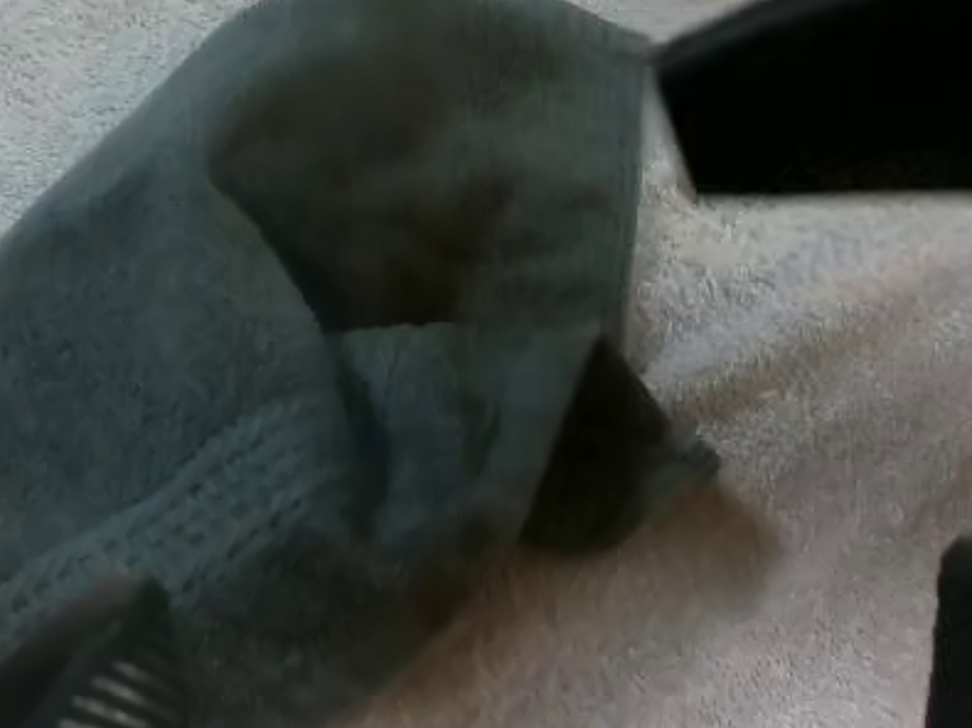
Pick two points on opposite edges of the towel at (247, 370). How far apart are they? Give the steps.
Physical size ≈ 16.7 cm
Edges: (103, 142), (422, 645)
Apparent size = √((422 - 103)² + (645 - 142)²) = 596 px
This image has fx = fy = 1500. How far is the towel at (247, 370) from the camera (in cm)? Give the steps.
Distance = focal length × physical size / apparent size = 1500 × 16.7 / 596 = 42.0 cm
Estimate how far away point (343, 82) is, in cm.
45.1
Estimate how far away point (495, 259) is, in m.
0.452
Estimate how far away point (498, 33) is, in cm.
49.9
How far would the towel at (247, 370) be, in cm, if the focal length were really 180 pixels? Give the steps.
Distance = focal length × physical size / apparent size = 180 × 16.7 / 596 = 5.0 cm
